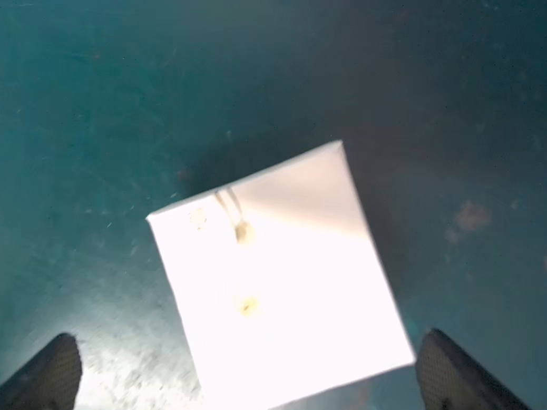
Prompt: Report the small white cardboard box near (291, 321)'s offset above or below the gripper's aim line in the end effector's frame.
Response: down by 3.3 cm

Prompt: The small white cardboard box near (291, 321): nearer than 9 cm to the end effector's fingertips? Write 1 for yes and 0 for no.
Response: 1

